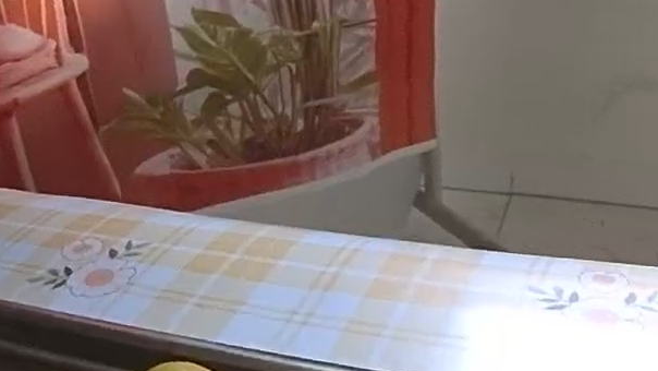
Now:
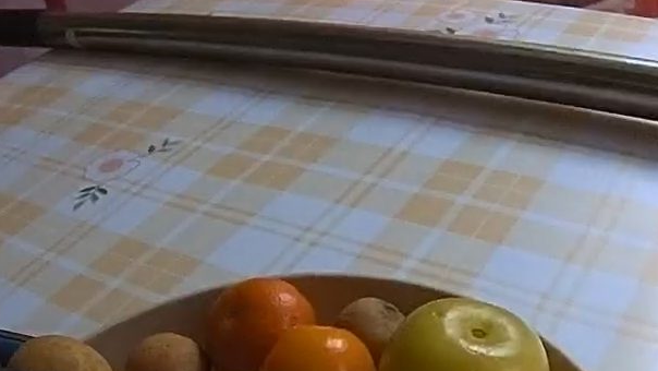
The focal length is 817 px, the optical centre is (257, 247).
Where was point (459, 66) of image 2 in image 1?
[34, 344]
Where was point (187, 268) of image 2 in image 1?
out of view
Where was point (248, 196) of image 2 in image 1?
out of view
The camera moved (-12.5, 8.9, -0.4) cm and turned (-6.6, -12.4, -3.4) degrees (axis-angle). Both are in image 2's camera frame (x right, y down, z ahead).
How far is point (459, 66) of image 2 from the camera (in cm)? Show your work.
In image 1: (34, 344)
Lens distortion: too large to triangulate
Depth by eye ≈ 39.6 cm
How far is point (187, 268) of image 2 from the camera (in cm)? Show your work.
In image 1: out of view, so can't triangulate
Depth by eye ≈ 33.4 cm
